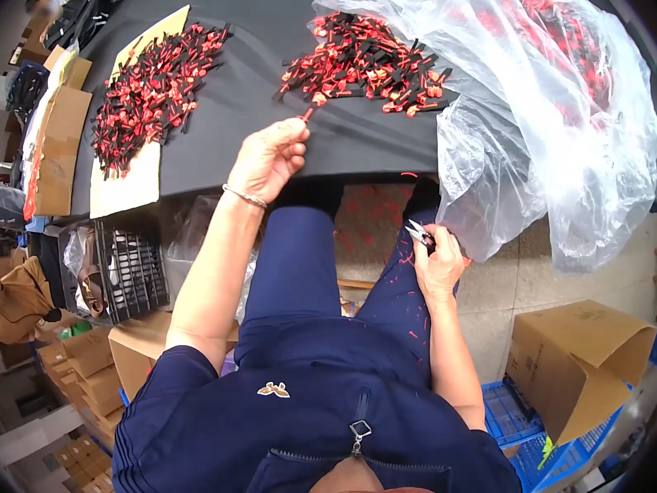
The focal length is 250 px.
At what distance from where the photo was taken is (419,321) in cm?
40.3

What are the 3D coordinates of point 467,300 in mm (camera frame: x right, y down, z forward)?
(630, 243, 999)

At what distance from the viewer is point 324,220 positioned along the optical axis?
46.8 centimetres

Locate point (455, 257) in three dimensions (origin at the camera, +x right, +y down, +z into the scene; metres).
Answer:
(0.198, 0.017, 0.360)

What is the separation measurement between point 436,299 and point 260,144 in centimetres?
33.7

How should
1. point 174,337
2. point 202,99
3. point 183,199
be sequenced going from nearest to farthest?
point 174,337
point 202,99
point 183,199

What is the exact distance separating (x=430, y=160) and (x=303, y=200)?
27.4cm

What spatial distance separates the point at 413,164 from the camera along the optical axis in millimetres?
314

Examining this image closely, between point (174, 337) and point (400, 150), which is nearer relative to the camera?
point (174, 337)

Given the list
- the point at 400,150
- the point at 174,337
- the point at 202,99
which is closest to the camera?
the point at 174,337

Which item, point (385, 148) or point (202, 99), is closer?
point (385, 148)

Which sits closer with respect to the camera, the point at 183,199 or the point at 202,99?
the point at 202,99

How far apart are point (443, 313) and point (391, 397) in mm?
188

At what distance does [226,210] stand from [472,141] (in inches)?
12.27

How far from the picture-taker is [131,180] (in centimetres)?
38.9

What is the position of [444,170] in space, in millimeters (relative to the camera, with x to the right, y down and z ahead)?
(148, -95, 287)

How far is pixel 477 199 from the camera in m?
0.32

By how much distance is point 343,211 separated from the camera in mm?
1073

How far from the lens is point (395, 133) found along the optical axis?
0.31 m

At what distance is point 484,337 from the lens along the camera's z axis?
1.00 m

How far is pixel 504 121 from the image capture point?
272 millimetres

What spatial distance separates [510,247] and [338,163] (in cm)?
108.1

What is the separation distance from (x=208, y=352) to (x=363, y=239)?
2.848ft
